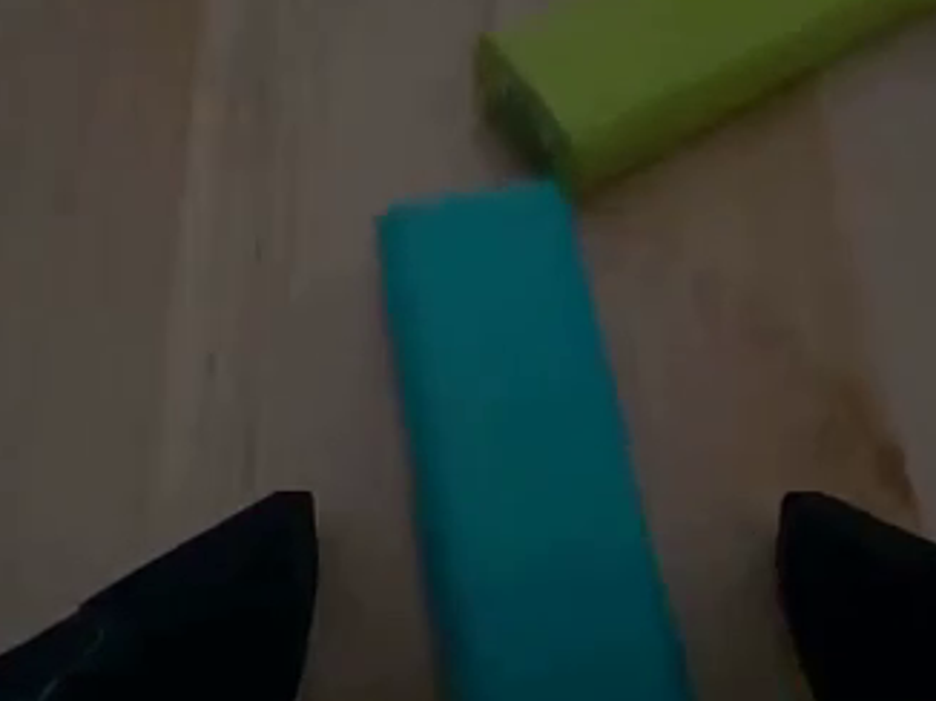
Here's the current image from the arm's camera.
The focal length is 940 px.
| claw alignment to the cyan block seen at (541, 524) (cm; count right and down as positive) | (-0.3, -0.7) |
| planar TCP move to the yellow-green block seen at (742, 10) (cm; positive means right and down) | (2.8, -5.7) |
